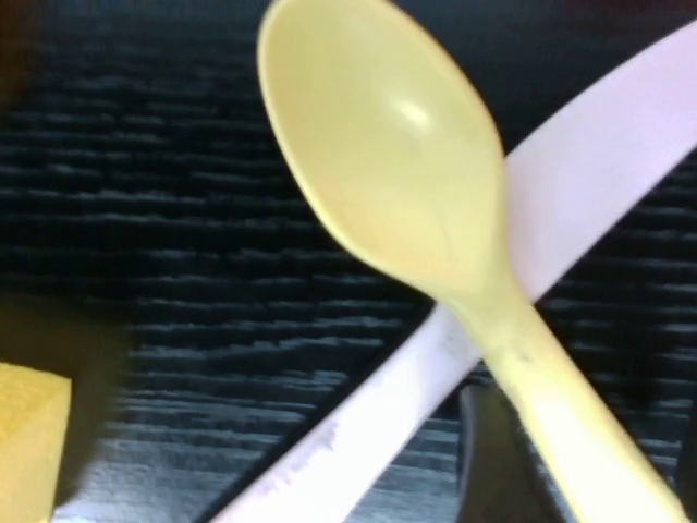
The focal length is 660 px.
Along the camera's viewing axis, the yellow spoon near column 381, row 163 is 0.127 metres out.
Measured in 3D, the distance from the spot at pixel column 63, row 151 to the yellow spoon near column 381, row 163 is 0.066 metres.
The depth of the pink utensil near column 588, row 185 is 0.137 metres.
